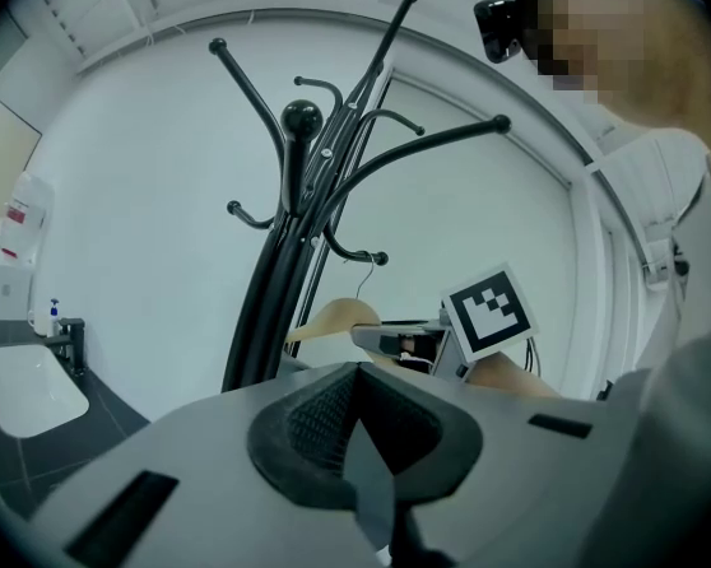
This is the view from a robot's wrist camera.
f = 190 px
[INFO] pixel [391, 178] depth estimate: 27 inches
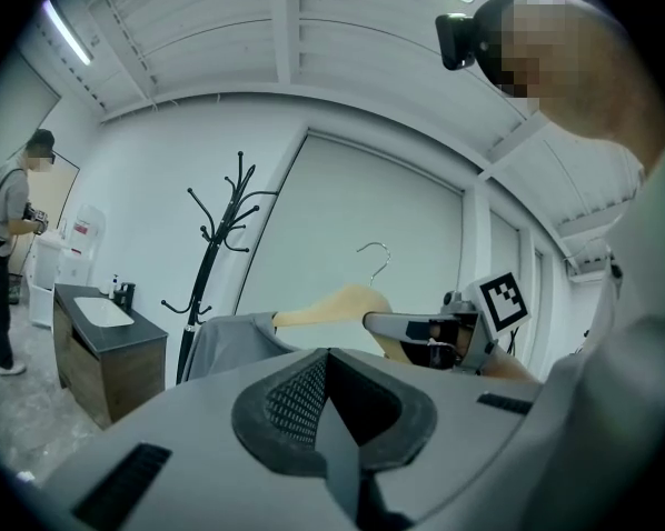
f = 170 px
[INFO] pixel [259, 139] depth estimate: 40 inches
